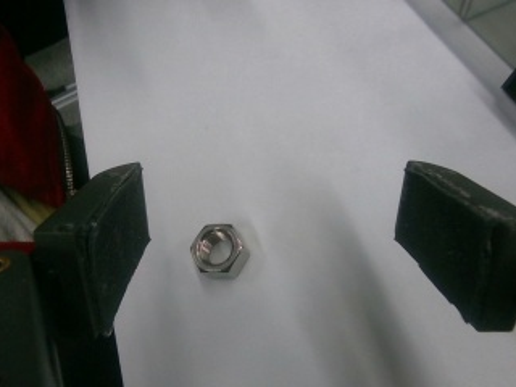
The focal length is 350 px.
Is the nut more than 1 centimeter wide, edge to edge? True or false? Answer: True.
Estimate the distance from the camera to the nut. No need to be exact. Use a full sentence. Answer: The nut appears at a camera distance of 15 centimeters.
